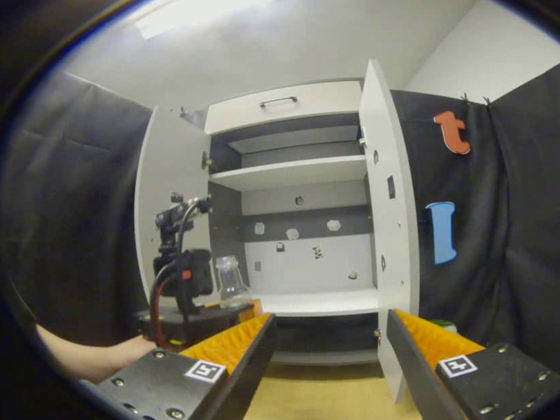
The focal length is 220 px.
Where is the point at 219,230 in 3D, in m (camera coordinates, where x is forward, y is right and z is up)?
(0.675, -0.195, -0.071)

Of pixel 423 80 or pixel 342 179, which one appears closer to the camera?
pixel 342 179

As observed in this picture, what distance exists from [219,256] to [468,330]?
1.28 metres

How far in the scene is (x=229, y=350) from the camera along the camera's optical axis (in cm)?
9.3

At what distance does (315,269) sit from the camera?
0.79 metres

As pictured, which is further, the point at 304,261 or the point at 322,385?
the point at 304,261

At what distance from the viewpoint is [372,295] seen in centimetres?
60.9

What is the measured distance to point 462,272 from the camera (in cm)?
69.9

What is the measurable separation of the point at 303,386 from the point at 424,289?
2.299ft

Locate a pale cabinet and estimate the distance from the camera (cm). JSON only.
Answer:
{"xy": [293, 200], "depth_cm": 82.8}

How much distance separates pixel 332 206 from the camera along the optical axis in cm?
79.0

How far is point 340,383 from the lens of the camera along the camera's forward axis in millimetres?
472

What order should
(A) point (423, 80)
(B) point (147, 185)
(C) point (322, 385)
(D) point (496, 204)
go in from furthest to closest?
(A) point (423, 80) > (D) point (496, 204) > (C) point (322, 385) > (B) point (147, 185)

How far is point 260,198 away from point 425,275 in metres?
0.81

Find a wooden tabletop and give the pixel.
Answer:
(334, 410)

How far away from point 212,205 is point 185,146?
0.734 feet

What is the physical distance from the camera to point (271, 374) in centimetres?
56.2

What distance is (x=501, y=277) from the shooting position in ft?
2.03

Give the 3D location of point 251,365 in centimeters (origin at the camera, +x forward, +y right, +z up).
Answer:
(8.4, -2.1, -8.8)
